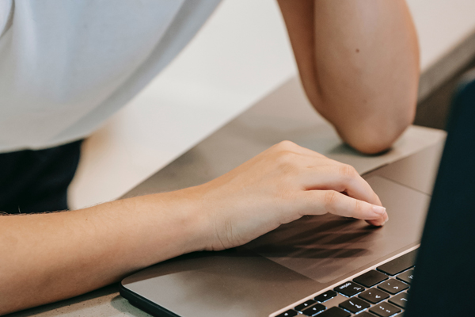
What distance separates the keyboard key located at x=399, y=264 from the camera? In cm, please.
49.1 cm.

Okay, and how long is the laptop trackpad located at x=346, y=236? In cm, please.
13.9 cm.

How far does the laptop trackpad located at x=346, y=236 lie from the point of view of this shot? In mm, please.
530 mm.

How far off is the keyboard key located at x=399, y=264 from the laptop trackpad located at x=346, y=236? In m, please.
0.053 m.

